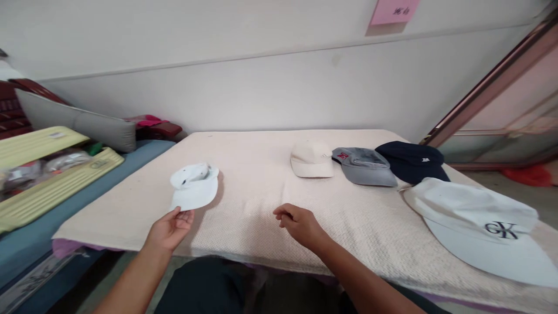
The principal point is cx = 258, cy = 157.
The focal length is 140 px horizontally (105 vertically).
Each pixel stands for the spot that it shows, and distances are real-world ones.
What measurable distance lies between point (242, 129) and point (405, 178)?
87.4cm

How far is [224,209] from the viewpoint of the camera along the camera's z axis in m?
0.433

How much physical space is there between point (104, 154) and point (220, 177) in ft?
2.002

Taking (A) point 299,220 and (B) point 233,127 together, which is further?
(B) point 233,127

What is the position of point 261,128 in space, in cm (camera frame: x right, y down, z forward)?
(2.1, -26.3, 93.9)

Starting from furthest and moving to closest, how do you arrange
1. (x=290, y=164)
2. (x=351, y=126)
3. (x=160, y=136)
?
(x=160, y=136) → (x=351, y=126) → (x=290, y=164)

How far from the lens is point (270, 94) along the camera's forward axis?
80.7 cm

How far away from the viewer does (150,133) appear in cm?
92.9

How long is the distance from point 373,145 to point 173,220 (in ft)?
2.812

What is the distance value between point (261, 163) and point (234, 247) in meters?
0.401

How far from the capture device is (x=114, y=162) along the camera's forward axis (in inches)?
27.65

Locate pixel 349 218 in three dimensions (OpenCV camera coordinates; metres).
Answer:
(0.247, 0.222, 0.377)

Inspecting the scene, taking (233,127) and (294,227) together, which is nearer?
(294,227)

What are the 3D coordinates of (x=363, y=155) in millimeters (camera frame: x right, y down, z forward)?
(448, -12, 588)

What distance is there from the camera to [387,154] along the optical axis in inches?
21.57

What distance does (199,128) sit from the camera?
100.0cm

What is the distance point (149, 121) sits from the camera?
88.1cm

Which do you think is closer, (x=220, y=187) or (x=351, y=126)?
(x=220, y=187)

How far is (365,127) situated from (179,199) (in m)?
1.084

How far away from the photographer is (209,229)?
38.0 centimetres

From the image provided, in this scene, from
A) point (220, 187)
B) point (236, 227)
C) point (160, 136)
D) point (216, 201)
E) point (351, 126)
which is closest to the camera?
point (236, 227)

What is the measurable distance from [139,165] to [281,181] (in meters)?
0.743

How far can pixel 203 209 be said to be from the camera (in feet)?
1.441
